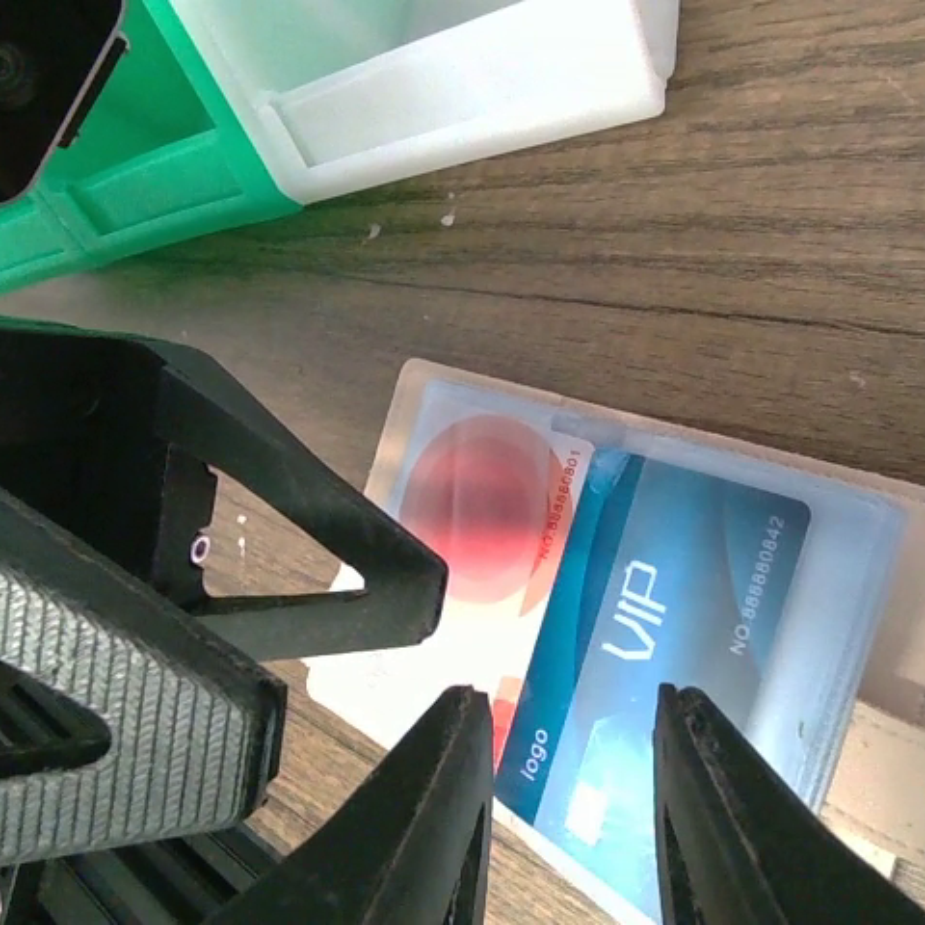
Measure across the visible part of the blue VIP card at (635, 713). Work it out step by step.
True size ≈ 8.7 cm
Endpoints: (588, 869), (708, 474)
Size in the image = √((708 - 588)² + (869 - 474)²) = 413 px
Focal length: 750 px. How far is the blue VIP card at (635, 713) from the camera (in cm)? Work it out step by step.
Distance from the camera = focal length × true size / size in the image = 750 × 8.7 / 413 = 15.8 cm
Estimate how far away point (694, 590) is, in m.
0.153
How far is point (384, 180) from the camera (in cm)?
20.4
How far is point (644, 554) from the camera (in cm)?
16.1
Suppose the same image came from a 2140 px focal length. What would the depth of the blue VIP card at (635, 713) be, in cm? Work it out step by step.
Distance from the camera = focal length × true size / size in the image = 2140 × 8.7 / 413 = 45.1 cm
